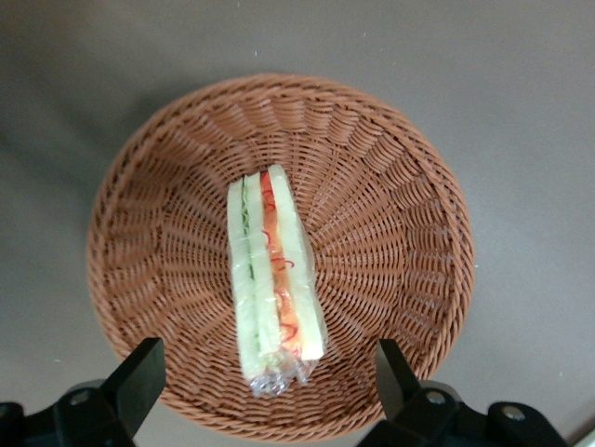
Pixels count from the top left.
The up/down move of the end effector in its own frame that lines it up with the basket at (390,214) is 4.0cm up.
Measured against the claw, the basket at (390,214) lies right.
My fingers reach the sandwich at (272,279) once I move 0.4cm to the left, 1.0cm up and 6.4cm forward.
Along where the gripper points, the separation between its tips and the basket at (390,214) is 15.0cm.
